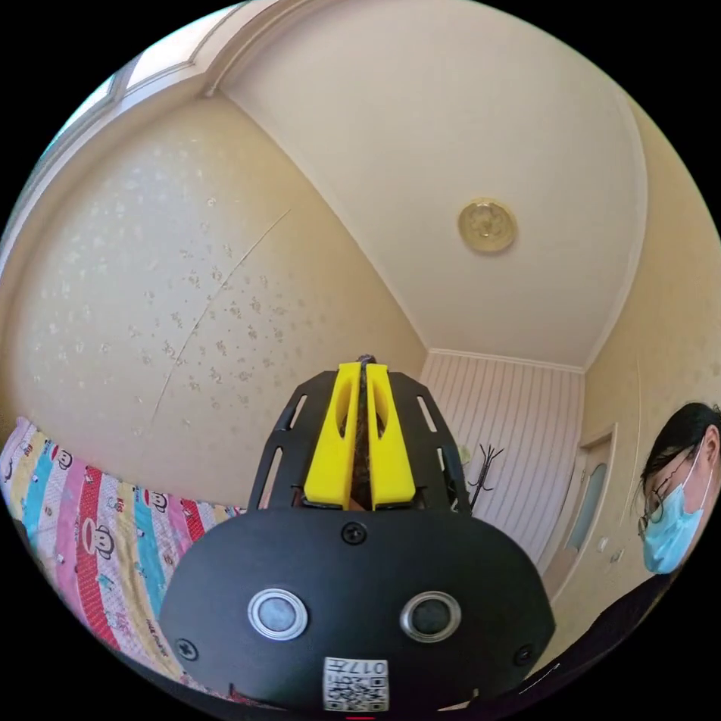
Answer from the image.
<question>Depth estimate for pixel <226, 487>, please. A rough figure will do.</question>
<answer>By my estimate, pixel <226, 487> is 114 centimetres from the camera.</answer>
<question>In this image, is pixel <236, 463> over 210 centimetres away from the camera? Yes or no?</question>
<answer>no</answer>
<question>Let me know the depth of pixel <328, 250>. A rough figure will do.</question>
<answer>Pixel <328, 250> is at a depth of 175 centimetres.</answer>
<question>How far does the camera sit from pixel <321, 284>? A rough figure will do.</question>
<answer>From the viewpoint of this photo, pixel <321, 284> is 174 centimetres away.</answer>
<question>What's nearer the camera in this picture, pixel <268, 344> or pixel <206, 451>?</question>
<answer>Of the two, pixel <268, 344> and pixel <206, 451>, the one nearest the camera is pixel <206, 451>.</answer>
